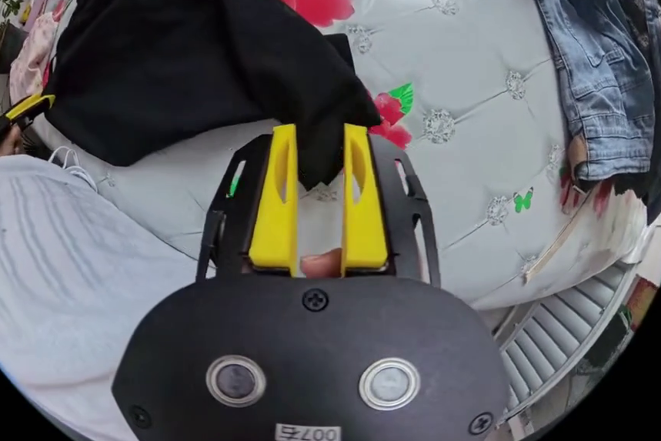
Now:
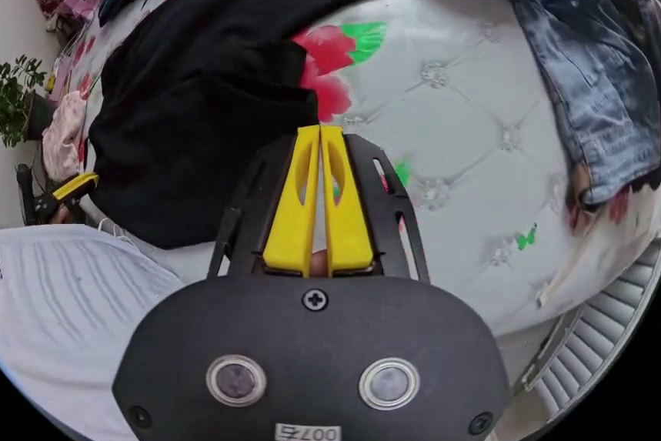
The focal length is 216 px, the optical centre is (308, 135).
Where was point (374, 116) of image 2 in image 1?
[378, 28]
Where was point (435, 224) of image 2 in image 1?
[436, 158]
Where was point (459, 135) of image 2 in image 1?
[466, 66]
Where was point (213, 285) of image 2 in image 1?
on the gripper
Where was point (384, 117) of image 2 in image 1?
[389, 30]
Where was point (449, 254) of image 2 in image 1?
[447, 197]
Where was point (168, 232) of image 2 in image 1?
[125, 150]
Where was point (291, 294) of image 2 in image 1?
on the gripper
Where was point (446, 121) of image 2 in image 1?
[454, 50]
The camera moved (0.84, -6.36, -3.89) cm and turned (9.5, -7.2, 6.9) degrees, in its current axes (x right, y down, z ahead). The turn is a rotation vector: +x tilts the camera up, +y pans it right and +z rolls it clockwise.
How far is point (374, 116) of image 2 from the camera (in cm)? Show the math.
Same point in image 1: (378, 28)
Lens distortion: too large to triangulate
Estimated depth ≈ 24.5 cm
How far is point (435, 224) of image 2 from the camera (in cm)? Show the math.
Same point in image 1: (436, 158)
Lens distortion: too large to triangulate
Estimated depth ≈ 20.6 cm
